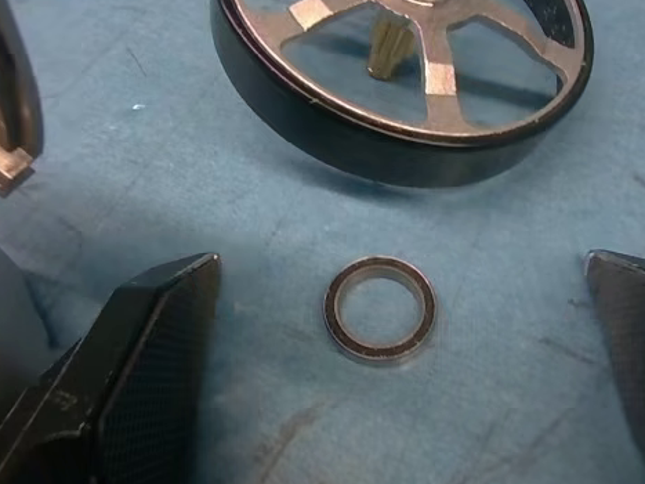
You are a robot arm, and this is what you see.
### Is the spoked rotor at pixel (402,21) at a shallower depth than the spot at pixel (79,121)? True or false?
true

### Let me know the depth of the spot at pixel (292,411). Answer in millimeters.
about 98 millimeters

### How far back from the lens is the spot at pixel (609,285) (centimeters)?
about 9.3 centimeters

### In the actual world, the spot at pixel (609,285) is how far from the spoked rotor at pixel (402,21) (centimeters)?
about 6.6 centimeters

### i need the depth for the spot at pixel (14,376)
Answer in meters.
about 0.078 meters

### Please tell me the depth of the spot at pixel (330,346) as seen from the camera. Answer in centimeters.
about 10.3 centimeters

